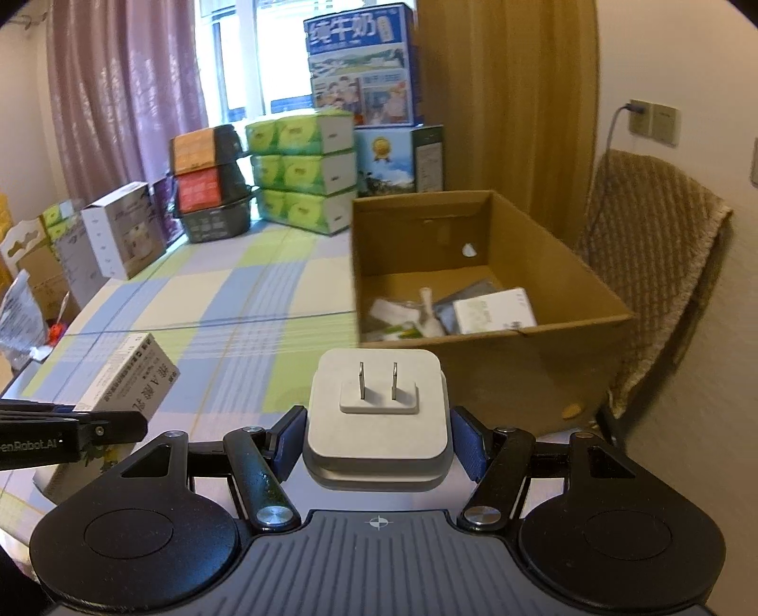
Question: Find the true width of the white plug adapter. In inches, please. Leave out the unit.
Answer: 2.0

Question: Along the viewing direction, how far away is the brown cardboard box at pixel (525, 377) in inches? Leave out the unit.
Answer: 9.6

Question: Range to the white plug adapter in inches? Leave out the unit.
Answer: 4.8

